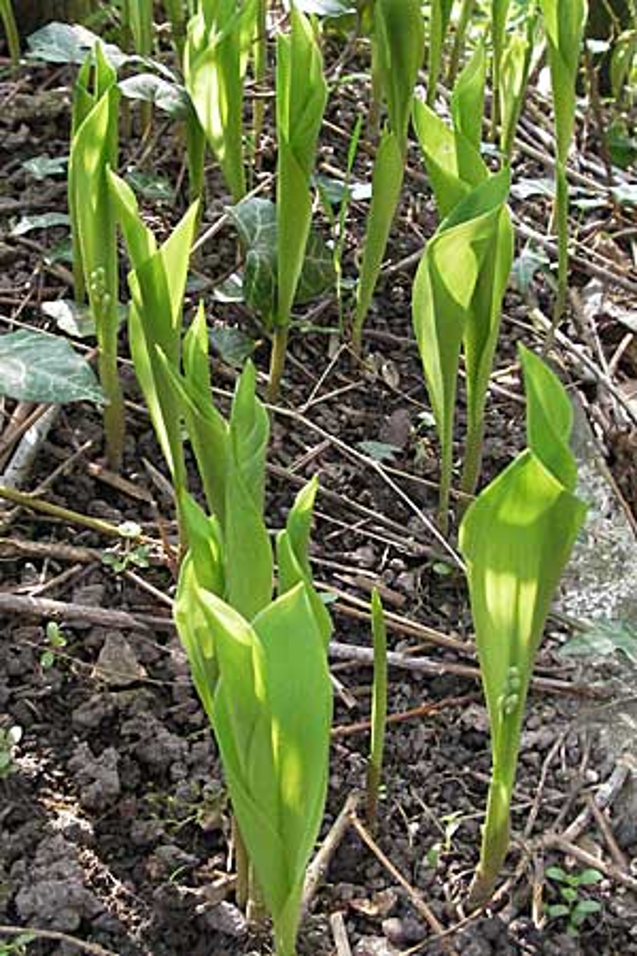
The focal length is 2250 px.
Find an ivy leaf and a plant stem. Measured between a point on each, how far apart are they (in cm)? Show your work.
Ivy leaf: at (266, 258), depth ≈ 91.9 cm
Plant stem: at (376, 708), depth ≈ 72.7 cm
Offset across the image ≈ 16.9 cm
Depth offset = 91.9 - 72.7 = 19.2 cm
Straight-line distance = √(offset across the image² + depth offset²) = √(16.9² + 19.2²) = 25.6 cm
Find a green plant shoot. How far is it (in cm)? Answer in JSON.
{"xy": [517, 587], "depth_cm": 67.4}
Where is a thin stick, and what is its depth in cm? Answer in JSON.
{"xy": [328, 850], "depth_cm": 74.9}
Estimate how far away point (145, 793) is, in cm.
77.3
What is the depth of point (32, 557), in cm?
85.6
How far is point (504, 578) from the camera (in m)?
0.67
